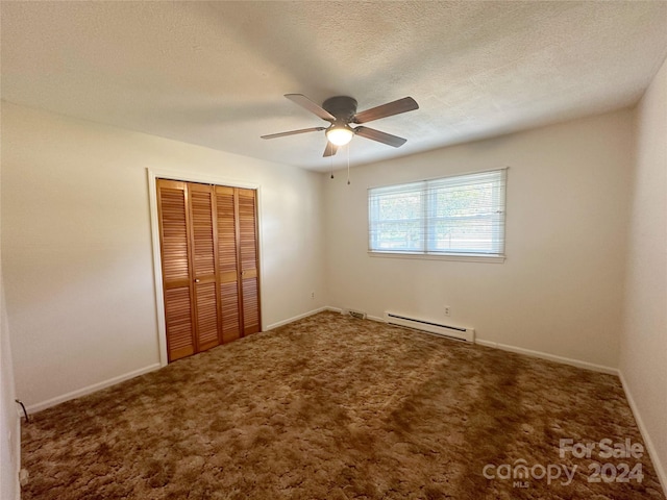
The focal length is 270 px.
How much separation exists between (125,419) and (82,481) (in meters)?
0.56

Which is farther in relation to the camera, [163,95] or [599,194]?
[599,194]

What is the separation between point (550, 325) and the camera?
290 centimetres

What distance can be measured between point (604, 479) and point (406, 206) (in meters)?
3.14

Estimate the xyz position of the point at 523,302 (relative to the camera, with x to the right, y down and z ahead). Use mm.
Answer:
(2138, 591, 3057)

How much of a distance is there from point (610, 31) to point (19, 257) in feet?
13.9

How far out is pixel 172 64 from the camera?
1.68 m

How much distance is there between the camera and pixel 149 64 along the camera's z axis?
168 centimetres

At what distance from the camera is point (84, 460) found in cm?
176

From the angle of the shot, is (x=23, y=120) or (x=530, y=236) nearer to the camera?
(x=23, y=120)

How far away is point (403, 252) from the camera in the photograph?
4012 millimetres

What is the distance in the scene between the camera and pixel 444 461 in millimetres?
1698

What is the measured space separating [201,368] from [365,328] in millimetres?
2195

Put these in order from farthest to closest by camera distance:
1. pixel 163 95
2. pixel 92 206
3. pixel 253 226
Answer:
1. pixel 253 226
2. pixel 92 206
3. pixel 163 95

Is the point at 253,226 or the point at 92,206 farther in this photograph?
the point at 253,226

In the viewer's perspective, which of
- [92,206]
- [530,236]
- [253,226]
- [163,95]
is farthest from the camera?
[253,226]

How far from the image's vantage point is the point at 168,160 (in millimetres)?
3004

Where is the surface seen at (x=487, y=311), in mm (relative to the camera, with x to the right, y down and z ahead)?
(1876, 757, 3318)

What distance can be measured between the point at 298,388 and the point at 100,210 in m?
2.49

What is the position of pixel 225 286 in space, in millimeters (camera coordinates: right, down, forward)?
(-1423, 488, 3588)

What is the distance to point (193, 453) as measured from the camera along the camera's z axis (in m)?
1.80

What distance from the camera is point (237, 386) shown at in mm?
2580

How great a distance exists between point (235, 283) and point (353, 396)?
2162 millimetres
